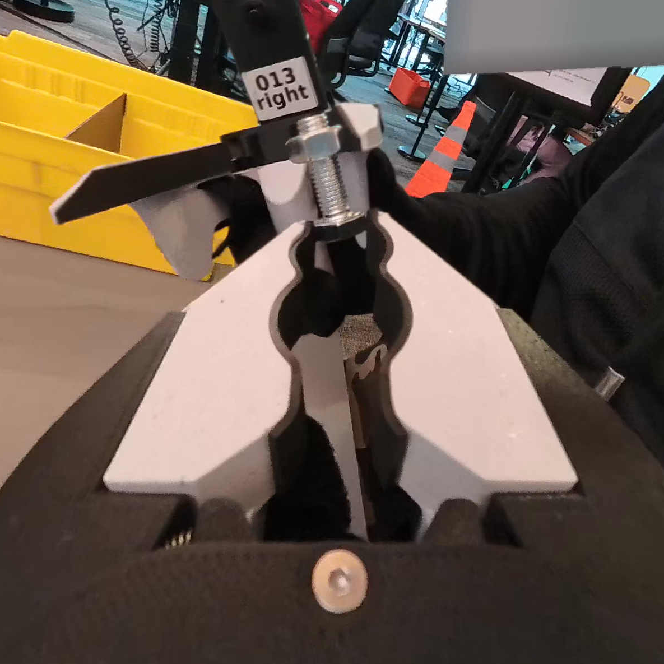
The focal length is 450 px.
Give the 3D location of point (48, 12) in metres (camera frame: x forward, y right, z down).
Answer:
(2.870, -1.949, -2.220)

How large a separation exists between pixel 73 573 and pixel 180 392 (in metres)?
0.028

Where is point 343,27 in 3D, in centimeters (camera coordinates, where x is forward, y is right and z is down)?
(216.9, 6.8, -162.4)

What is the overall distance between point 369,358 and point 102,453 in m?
0.362

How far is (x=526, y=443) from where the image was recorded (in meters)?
0.070

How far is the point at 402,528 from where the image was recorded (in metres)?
0.293

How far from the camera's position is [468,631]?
0.050m

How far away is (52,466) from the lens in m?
0.069

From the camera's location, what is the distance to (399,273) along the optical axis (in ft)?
0.342

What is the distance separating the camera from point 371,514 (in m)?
0.297

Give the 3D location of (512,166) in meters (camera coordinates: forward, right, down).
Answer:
(2.527, 1.082, -1.003)

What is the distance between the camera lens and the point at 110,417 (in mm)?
76

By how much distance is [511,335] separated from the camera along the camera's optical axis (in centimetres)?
8.8

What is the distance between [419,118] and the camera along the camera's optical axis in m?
4.352
